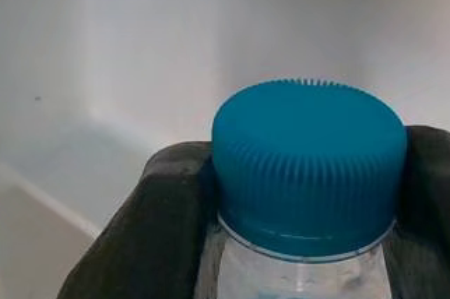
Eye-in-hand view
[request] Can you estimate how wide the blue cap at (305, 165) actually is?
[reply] 2.7 centimeters
